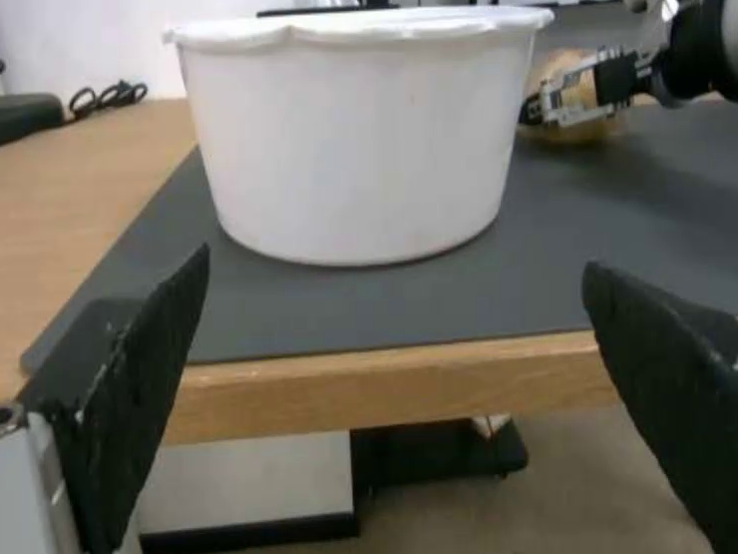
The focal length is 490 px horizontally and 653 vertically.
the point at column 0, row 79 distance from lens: 75.5 centimeters.
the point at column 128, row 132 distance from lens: 58.5 centimeters.
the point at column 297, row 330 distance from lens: 23.1 centimeters.
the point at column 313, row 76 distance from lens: 21.8 centimeters.
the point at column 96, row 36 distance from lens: 75.7 centimeters.
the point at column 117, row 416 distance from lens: 8.5 centimeters.
